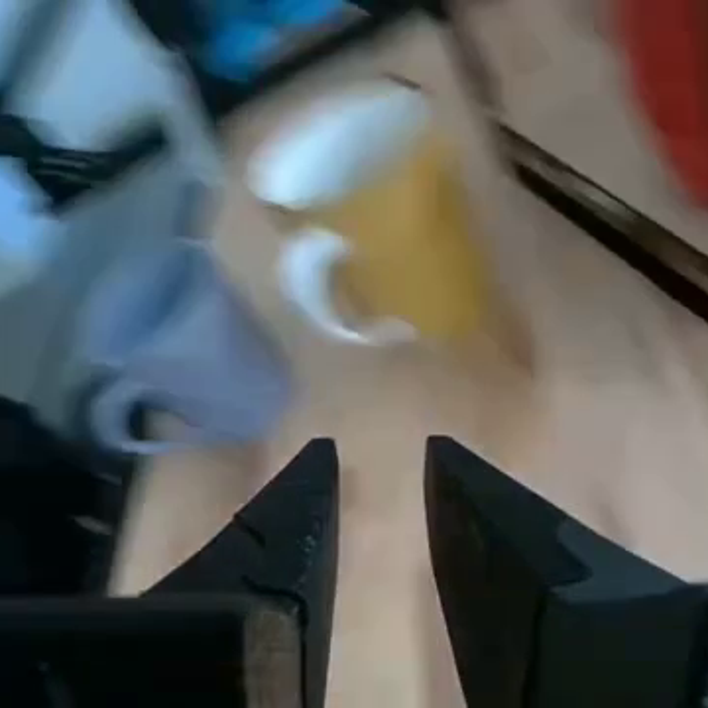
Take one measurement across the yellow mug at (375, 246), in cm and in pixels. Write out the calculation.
Real size ≈ 13.6 cm
Endpoints: (328, 97), (404, 339)
Size in pixels = √((404 − 328)² + (339 − 97)²) = 254 px
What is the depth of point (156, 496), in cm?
40.0
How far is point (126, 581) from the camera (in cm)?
36.7
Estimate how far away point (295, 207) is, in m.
0.298
